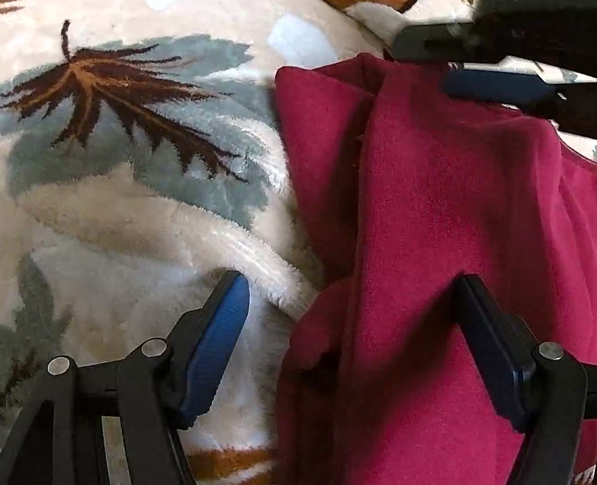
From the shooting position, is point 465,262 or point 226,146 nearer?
point 465,262

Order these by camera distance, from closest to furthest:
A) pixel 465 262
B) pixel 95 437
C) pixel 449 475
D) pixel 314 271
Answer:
pixel 95 437
pixel 449 475
pixel 465 262
pixel 314 271

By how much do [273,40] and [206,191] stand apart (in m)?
0.102

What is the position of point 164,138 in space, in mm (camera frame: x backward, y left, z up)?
(-135, 56, 40)

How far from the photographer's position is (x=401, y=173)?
12.6 cm

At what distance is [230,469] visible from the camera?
4.11 inches

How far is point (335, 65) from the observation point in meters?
0.168

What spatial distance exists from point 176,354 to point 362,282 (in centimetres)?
6.0

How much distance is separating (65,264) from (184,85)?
91mm

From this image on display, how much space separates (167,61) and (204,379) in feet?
0.467

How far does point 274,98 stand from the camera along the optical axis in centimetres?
15.9

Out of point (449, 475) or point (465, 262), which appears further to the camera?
point (465, 262)

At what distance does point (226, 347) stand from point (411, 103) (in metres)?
0.123

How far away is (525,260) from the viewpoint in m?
0.129

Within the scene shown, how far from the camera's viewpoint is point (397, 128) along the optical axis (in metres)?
0.135

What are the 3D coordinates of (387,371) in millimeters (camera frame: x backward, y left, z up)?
(-102, -26, -40)

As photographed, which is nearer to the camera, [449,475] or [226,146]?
[449,475]

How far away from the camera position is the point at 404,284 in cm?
11.1

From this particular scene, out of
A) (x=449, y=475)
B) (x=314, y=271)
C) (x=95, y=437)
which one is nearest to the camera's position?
(x=95, y=437)

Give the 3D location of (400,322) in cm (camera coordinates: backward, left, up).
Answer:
(-10.7, -3.1, -2.6)

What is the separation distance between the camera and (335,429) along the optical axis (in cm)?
10.1

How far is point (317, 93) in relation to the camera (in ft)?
0.482

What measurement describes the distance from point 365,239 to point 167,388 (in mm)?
76
